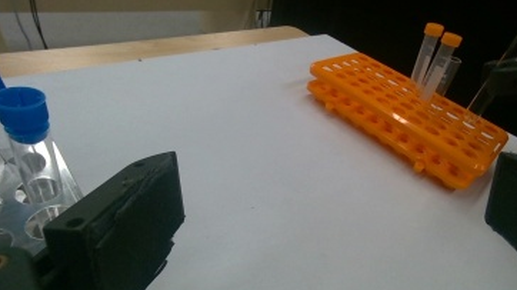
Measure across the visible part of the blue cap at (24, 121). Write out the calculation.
True span ≈ 2.3 cm
Edge pixels: (24, 87), (24, 143)
Apparent span = 143 − 87 = 56 px
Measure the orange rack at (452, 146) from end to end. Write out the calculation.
True span ≈ 23.7 cm
Edge pixels: (312, 67), (489, 166)
Apparent span = √((489 − 312)² + (166 − 67)²) = 203 px
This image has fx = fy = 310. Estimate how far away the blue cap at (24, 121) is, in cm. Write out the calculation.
Distance = focal length × true span / apparent span = 310 × 2.3 / 56 = 12.7 cm
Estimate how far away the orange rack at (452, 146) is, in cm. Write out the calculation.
Distance = focal length × true span / apparent span = 310 × 23.7 / 203 = 36.2 cm
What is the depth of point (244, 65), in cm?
47.5
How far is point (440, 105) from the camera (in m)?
0.403
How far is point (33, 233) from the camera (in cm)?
13.8
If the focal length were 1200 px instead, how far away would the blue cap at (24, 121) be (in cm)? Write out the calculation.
Distance = focal length × true span / apparent span = 1200 × 2.3 / 56 = 49.3 cm
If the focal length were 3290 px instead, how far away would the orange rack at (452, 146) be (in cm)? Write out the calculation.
Distance = focal length × true span / apparent span = 3290 × 23.7 / 203 = 384.1 cm
